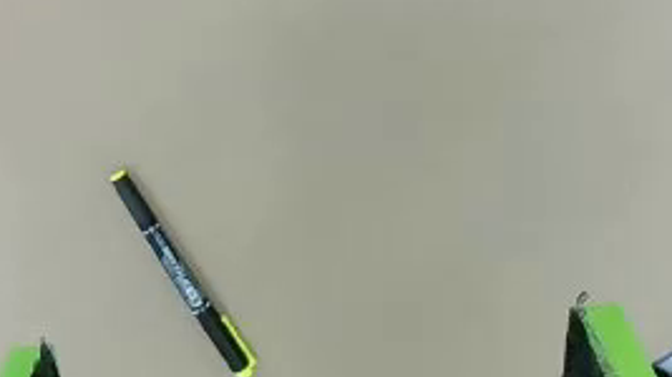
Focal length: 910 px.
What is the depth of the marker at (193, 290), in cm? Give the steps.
True size ≈ 13.4 cm
Edges: (114, 174), (251, 375)
Size in pixels = √((251 − 114)² + (375 − 174)²) = 243 px
Distance from the camera = focal length × true size ÷ size in pixels = 910 × 13.4 ÷ 243 = 50.2 cm
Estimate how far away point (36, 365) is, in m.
0.128
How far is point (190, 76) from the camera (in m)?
0.458
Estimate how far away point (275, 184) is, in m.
0.462
